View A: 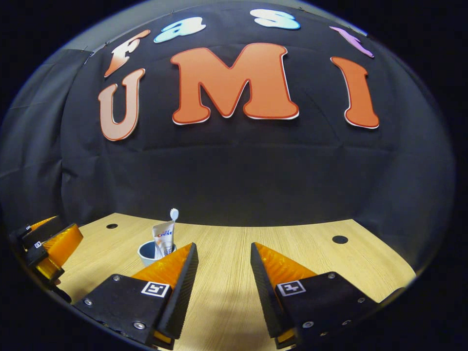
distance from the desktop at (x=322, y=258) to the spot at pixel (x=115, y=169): 73.3 centimetres
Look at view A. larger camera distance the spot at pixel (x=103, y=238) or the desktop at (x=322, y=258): The spot at pixel (x=103, y=238)
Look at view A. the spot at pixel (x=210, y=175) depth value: 42.3 centimetres
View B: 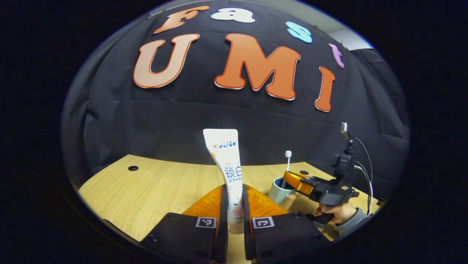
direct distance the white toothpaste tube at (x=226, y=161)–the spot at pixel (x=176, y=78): 45.2 centimetres
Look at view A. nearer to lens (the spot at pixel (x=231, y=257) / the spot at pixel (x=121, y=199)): The spot at pixel (x=231, y=257)
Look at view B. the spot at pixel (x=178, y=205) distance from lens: 30.6 centimetres
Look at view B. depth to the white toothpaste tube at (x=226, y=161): 11.3 centimetres
